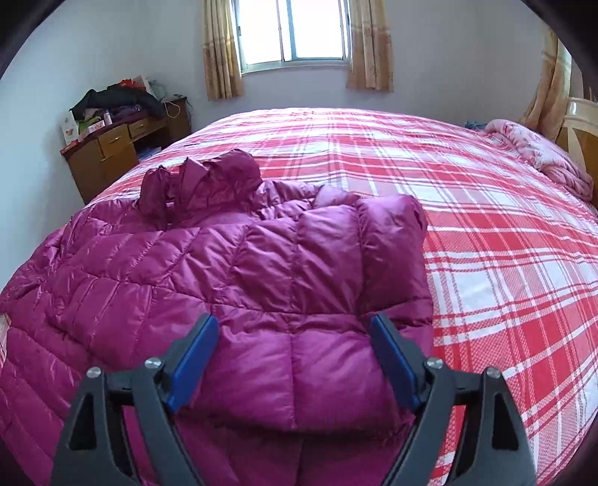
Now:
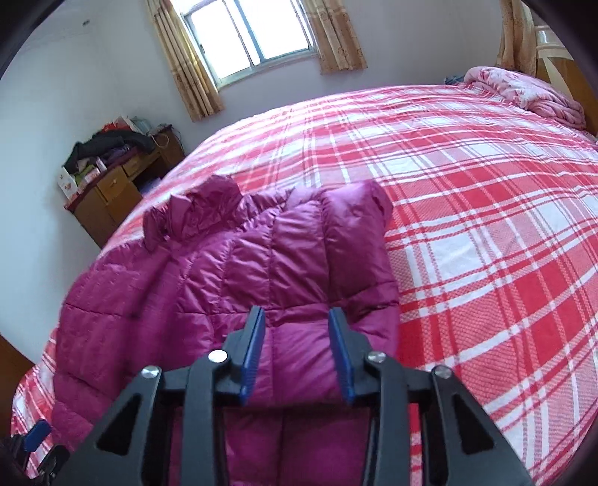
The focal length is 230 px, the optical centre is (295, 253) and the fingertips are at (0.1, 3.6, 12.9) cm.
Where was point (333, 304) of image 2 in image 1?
[365, 316]
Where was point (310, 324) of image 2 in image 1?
[337, 336]
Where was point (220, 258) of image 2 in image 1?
[231, 241]
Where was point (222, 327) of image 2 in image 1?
[226, 322]
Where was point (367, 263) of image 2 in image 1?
[408, 275]
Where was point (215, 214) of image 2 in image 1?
[229, 192]
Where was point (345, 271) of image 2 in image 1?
[382, 282]
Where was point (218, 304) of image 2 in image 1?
[223, 293]
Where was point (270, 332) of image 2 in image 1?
[288, 339]
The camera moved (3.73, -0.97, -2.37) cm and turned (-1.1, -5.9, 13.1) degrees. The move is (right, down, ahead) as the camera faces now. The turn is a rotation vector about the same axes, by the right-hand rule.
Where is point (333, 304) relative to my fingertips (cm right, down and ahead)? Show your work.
Match in image 1: (365, 316)
Lens distortion: small
Without the rotation = (365, 316) rotated by (1.1, 5.9, -13.1) degrees = (404, 293)
Shift in x = 404 - 333 = 71 px
Pixels from centre = 404 - 295 = 109 px
Depth = (focal length * move right - pixels from centre * move ahead) / shift = (230 * 3.73 - 109 * (-2.37)) / 71 = (857.9 - (-258.33)) / 71 = 1116.23 / 71 = 15.7 cm
Right of the camera = (x - centre x) * depth / focal length = (333 - 295) * 15.7 / 230 = 2.6 cm
Down from the camera = (y - centre y) * depth / focal length = (304 - 253) * 15.7 / 230 = 3.5 cm
Offset = (right, down, depth) - fingertips = (2.6, 3.5, 15.7) - (0.1, 3.6, 12.9) = (2.5, -0.1, 2.8) cm
Between the fingers? no
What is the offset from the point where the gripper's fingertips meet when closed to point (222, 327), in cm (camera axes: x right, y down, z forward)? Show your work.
Match in image 1: (226, 322)
Lens distortion: small
Without the rotation = (226, 322) rotated by (1.1, 5.9, -13.1) degrees = (268, 327)
Shift in x = 268 - 222 = 46 px
Pixels from centre = 268 - 295 = -27 px
Depth = (focal length * move right - pixels from centre * move ahead) / shift = (230 * 3.73 - (-27) * (-2.37)) / 46 = (857.9 - 63.99) / 46 = 793.91 / 46 = 17.3 cm
Right of the camera: about -5.8 cm
Down from the camera: about 6.0 cm
Offset = (right, down, depth) - fingertips = (-5.8, 6.0, 17.3) - (0.1, 3.6, 12.9) = (-5.9, 2.4, 4.4) cm
Between the fingers? no
